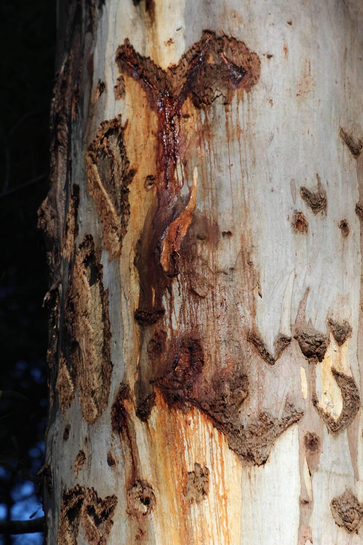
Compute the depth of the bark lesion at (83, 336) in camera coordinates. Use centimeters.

around 102.4 centimeters

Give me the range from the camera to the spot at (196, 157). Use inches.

around 38.9 inches

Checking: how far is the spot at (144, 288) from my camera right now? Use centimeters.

around 96.7 centimeters

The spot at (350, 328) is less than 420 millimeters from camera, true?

no

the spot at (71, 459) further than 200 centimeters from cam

no

